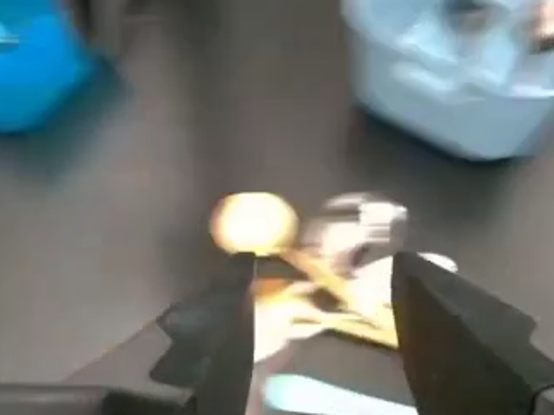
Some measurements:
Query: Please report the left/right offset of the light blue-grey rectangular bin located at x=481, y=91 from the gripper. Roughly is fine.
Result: Approximately 4 inches right.
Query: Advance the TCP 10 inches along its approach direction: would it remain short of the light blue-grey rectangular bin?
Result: no
